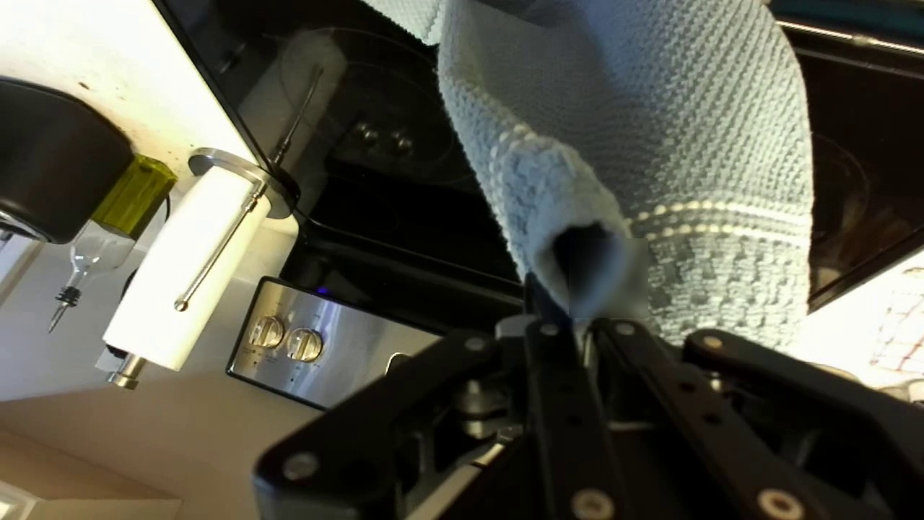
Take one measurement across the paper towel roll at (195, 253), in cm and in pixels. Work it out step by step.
Actual span ≈ 27.8 cm
Edge pixels: (139, 355), (239, 176)
Apparent span = sqrt((239 - 139)^2 + (355 - 176)^2) = 205 px
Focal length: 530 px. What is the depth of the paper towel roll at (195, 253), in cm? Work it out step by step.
Distance from the camera = focal length * actual span / apparent span = 530 * 27.8 / 205 = 71.9 cm
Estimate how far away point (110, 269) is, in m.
0.847
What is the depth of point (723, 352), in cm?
11.6
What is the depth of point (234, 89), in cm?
61.2
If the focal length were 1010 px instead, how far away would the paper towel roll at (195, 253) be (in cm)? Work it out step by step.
Distance from the camera = focal length * actual span / apparent span = 1010 * 27.8 / 205 = 137.0 cm
